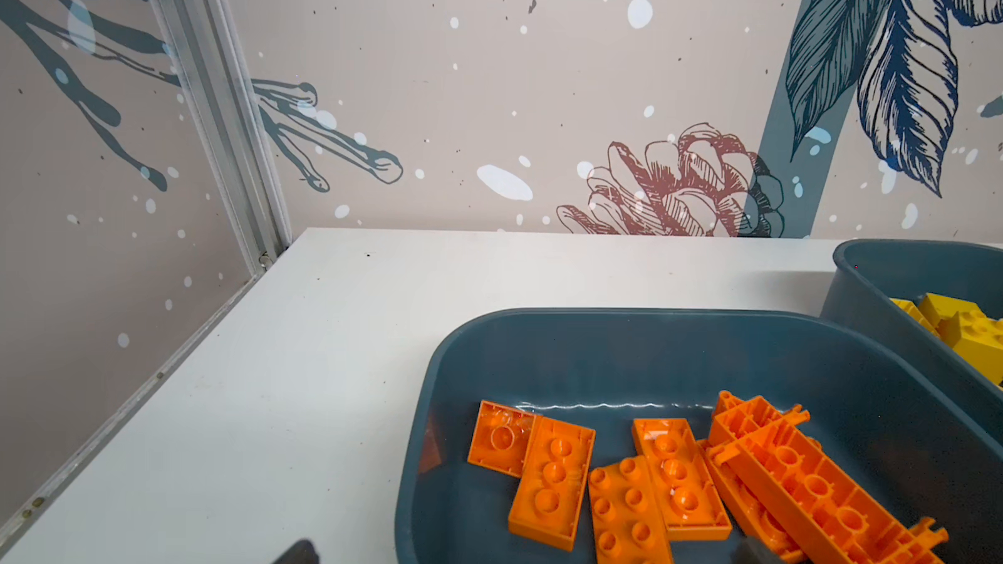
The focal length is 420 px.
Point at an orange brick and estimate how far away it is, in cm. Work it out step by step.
Pixel: (545, 507)
Endpoints: (538, 540), (569, 424)
Size in pixels = √((569 − 538)² + (540 − 424)²) = 120 px
True size ≈ 6.4 cm
Distance from the camera = focal length × true size / size in pixels = 420 × 6.4 / 120 = 22.4 cm
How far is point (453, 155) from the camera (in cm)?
45.8
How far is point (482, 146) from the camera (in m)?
0.45
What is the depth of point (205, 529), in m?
0.20
